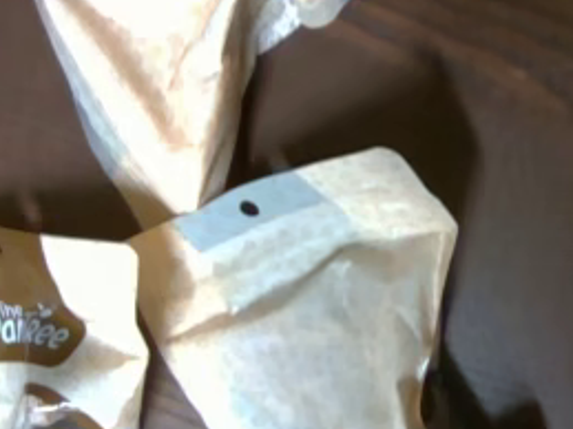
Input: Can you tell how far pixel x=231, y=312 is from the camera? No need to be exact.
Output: About 0.31 metres from the camera.
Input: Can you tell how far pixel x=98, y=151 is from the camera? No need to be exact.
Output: About 0.33 metres from the camera.
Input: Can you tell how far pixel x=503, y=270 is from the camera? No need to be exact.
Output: About 0.30 metres from the camera.
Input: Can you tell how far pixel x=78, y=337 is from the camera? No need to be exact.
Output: About 0.31 metres from the camera.
